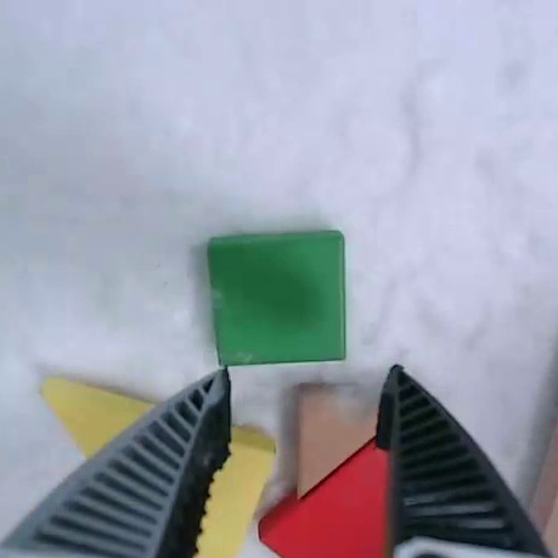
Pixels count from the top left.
The green square: how wide? No need to be exact.

4 centimeters

Tell me the distance between the camera and the green square. No need to be exact.

15 centimeters

